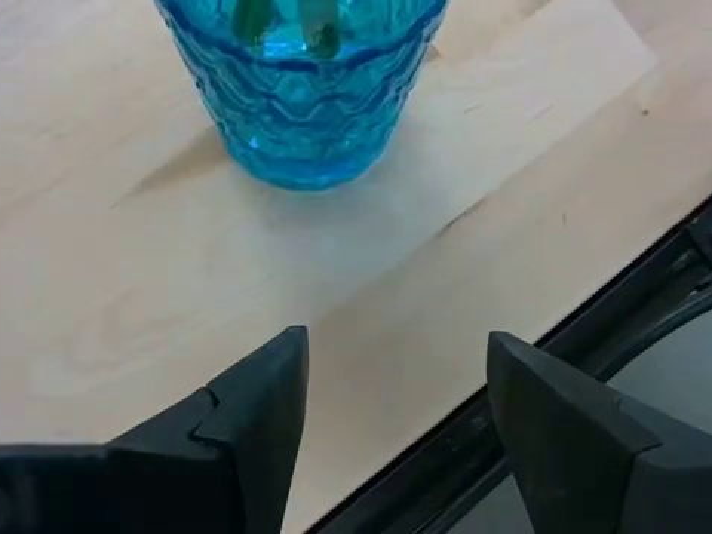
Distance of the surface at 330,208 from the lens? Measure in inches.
6.6

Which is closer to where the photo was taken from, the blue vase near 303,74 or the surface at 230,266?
blue vase near 303,74

